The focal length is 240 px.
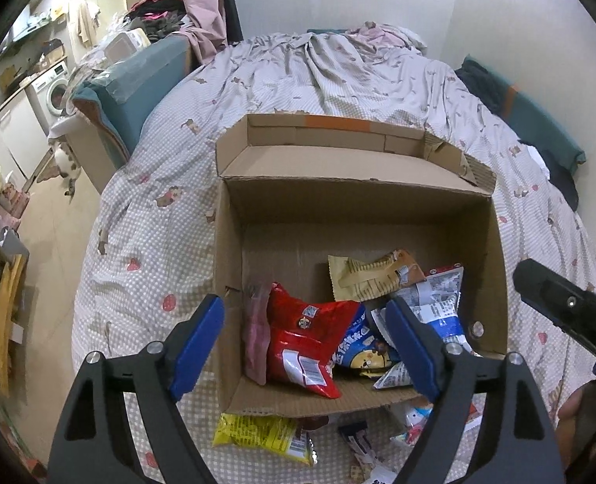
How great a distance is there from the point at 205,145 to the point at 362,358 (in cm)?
41.5

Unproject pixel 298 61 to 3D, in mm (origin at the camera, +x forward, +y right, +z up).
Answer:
(776, -2, 733)

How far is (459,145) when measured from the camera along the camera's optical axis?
47.4 centimetres

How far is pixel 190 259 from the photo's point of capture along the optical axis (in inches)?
11.14

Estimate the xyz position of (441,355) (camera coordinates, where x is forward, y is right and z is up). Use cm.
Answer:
(6.5, 4.9, -3.9)

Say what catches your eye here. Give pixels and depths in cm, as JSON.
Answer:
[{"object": "cardboard box", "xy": [228, 258], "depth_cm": 19.9}, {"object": "yellow packet", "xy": [263, 434], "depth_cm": 15.2}, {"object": "bed", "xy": [146, 227], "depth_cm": 31.2}]

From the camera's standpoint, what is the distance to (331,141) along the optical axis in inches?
13.23

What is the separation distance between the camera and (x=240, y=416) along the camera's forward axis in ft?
0.529

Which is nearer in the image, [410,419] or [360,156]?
[410,419]

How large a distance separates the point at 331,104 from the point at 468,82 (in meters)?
0.937

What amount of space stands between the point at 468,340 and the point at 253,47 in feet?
3.988

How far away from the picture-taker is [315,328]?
19.4cm

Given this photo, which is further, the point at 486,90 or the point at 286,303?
the point at 486,90

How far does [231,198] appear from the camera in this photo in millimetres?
206

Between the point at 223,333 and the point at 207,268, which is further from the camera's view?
the point at 207,268

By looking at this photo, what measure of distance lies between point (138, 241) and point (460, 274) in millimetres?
430

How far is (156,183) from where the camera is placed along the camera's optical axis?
1.141 feet

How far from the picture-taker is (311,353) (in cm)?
19.5
